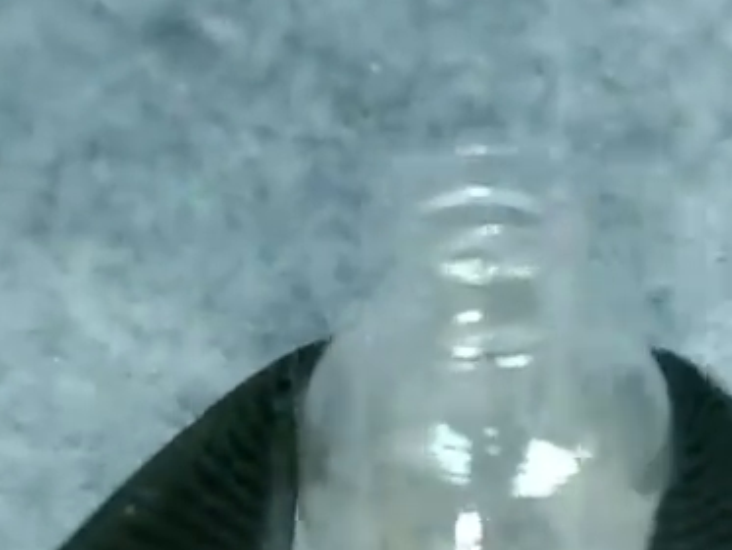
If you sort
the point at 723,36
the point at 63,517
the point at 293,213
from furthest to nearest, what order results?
the point at 63,517 → the point at 293,213 → the point at 723,36

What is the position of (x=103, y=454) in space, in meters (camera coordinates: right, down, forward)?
(-0.039, 0.027, 0.141)

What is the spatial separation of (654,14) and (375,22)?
0.030m

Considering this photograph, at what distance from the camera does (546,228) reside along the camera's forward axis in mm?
103

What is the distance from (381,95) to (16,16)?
0.139 ft

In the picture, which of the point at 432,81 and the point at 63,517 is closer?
the point at 432,81

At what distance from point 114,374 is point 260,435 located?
35 mm

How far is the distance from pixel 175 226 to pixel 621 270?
0.057m

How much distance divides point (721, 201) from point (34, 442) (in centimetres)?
10.5

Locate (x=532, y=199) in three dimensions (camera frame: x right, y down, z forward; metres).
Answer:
(0.020, -0.009, 0.102)

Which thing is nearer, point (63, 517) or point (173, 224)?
point (173, 224)

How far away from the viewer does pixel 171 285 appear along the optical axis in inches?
4.75

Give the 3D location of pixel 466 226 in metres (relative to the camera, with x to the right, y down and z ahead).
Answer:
(0.012, -0.006, 0.103)

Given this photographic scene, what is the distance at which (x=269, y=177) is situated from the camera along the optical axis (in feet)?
0.359

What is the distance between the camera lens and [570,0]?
0.092 metres

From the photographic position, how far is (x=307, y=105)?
0.338 ft

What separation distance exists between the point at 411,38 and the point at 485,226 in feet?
0.076

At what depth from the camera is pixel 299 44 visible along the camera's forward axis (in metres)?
0.099

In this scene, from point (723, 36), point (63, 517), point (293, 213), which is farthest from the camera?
point (63, 517)

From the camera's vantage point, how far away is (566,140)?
101 mm

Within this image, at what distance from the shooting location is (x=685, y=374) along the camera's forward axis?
112 mm

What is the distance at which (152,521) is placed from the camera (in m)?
0.093

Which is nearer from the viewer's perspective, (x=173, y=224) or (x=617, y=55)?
(x=617, y=55)
